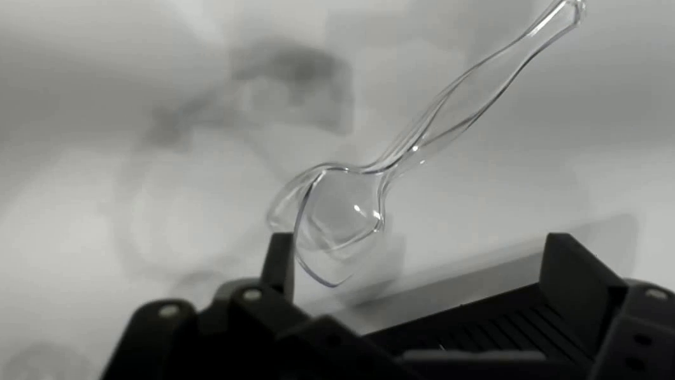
which is nearer, pixel 593,205 or the whole spoon seen at 346,213
=> Of pixel 593,205 and the whole spoon seen at 346,213, the lower depth value goes to the whole spoon seen at 346,213.
what is distance of pixel 141,131 to the camera
Roughly is fine.
=> The depth at pixel 141,131 is 9 in.
In this picture, how far from the camera is pixel 533,134? Roughly is fine.
=> The estimated depth of pixel 533,134 from the camera is 12 in.
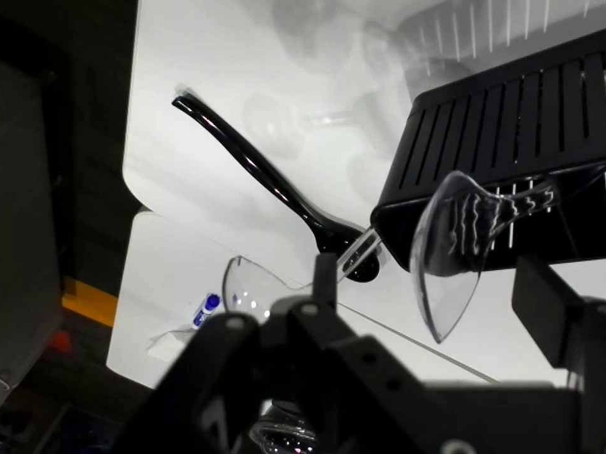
which is nearer, the black caddy seen at 564,120 or pixel 88,227
=> Of the black caddy seen at 564,120 and pixel 88,227, the lower depth value goes to the black caddy seen at 564,120.
what is distance of pixel 427,223 to the camera
Roughly is fine.
=> The depth at pixel 427,223 is 6 in.
In this picture, how far from the camera is pixel 535,33? Roughly is fine.
=> The estimated depth of pixel 535,33 from the camera is 10 in.
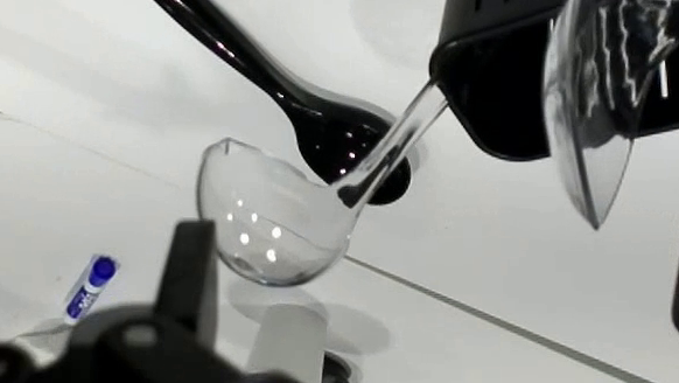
which is nearer, the black spoon seen at 217,30 or pixel 539,299
=> Of the black spoon seen at 217,30 and pixel 539,299, the lower depth value goes to the black spoon seen at 217,30.
what is distance of pixel 127,174 to the camera
Roughly is fine.
=> The depth at pixel 127,174 is 23 in.
In this picture, how far from the camera is pixel 57,95? Roughly is fine.
=> The estimated depth of pixel 57,95 from the camera is 20 in.
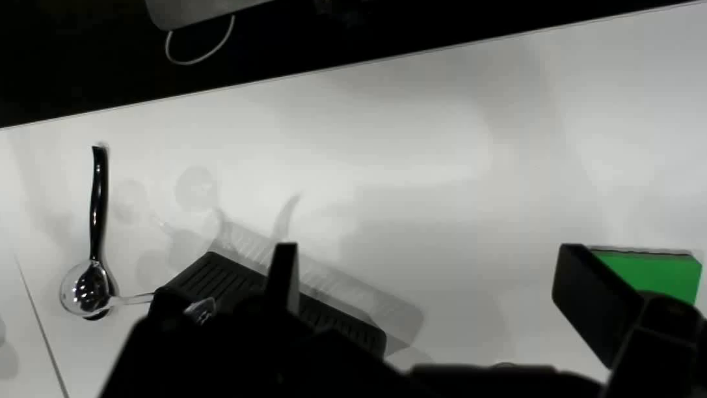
which is nearer, the table seen at 370,141 or the black serving spoon seen at 97,229
=> Of the table seen at 370,141 and the black serving spoon seen at 97,229, the lower depth value goes to the table.
what is distance of the black holder seen at 225,278 to the camera
Roughly is fine.
=> The depth at the black holder seen at 225,278 is 22 in.
In this picture, how far from the camera is pixel 168,44? Roughly is fine.
=> The estimated depth of pixel 168,44 from the camera is 53 in.
